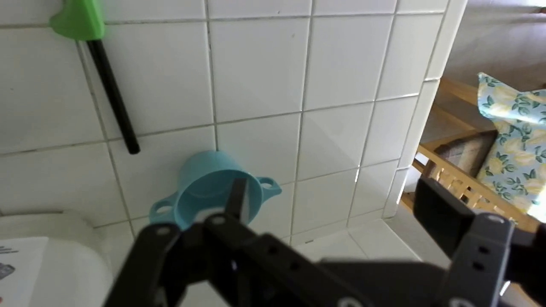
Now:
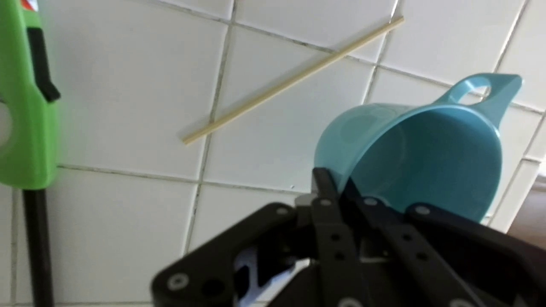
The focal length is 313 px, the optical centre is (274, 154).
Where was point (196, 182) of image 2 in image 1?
[208, 22]
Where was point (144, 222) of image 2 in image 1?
[179, 63]
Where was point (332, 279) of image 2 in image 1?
on the gripper
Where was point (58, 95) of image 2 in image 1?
out of view
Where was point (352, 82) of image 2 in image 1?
out of view
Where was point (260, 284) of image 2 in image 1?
on the gripper
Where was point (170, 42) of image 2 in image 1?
out of view
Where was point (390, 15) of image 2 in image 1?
out of view
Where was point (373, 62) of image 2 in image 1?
out of view
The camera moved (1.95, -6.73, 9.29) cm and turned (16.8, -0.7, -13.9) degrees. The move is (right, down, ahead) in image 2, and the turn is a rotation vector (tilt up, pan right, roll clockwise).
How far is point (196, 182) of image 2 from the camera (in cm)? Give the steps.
Same point in image 1: (208, 22)
Lens distortion: small
Corrected for the turn = (208, 22) rotated by (-16.8, 0.7, 13.9) degrees = (237, 110)
Parallax in y = 110 − 182 = -72 px
Pixels from centre = 110 − 154 = -44 px
Depth = (focal length × move down − pixels from centre × move ahead) / parallax = (313 × (-6.73) − (-44) × 9.29) / (-72) = (-2106.49 − (-408.76)) / (-72) = -1697.73 / (-72) = 23.6 cm
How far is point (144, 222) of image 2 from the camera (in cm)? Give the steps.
Same point in image 1: (179, 63)
Lens distortion: small
Corrected for the turn = (179, 63) rotated by (-16.8, 0.7, 13.9) degrees = (200, 138)
Parallax in y = 138 − 222 = -84 px
Pixels from centre = 138 − 154 = -16 px
Depth = (focal length × move down − pixels from centre × move ahead) / parallax = (313 × (-6.73) − (-16) × 9.29) / (-84) = (-2106.49 − (-148.64)) / (-84) = -1957.85 / (-84) = 23.3 cm
